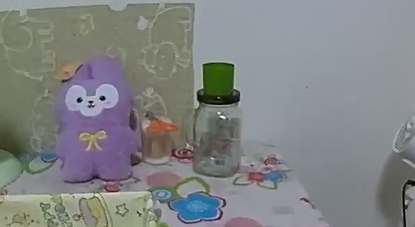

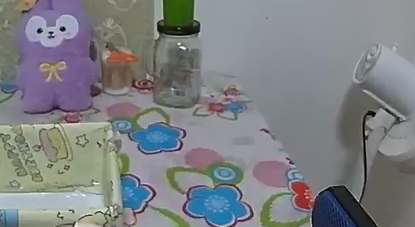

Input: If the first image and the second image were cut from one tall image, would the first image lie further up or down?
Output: Up
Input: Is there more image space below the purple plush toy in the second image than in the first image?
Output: Yes
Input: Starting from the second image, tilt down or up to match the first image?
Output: Up
